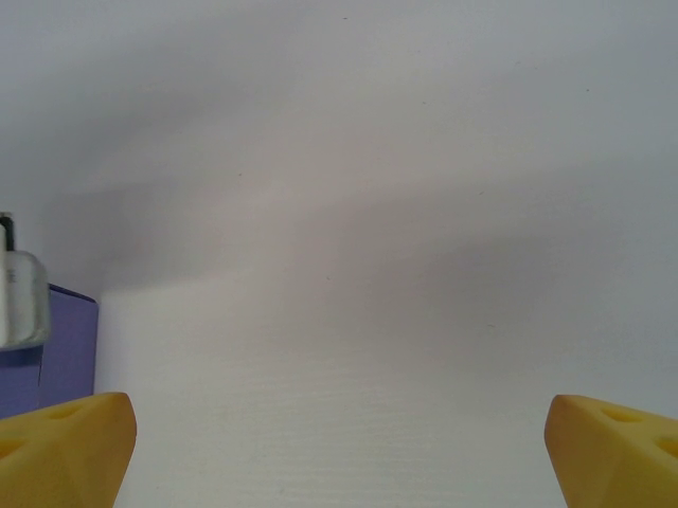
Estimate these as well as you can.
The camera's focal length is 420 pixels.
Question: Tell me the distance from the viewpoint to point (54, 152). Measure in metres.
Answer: 0.345 metres

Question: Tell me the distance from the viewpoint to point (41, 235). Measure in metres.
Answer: 0.316 metres

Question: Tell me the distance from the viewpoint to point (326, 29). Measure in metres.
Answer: 0.308 metres

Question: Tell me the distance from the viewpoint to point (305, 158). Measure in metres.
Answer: 0.275 metres

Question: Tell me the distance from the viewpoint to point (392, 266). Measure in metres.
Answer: 0.234 metres

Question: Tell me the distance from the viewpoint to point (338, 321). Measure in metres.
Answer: 0.232 metres

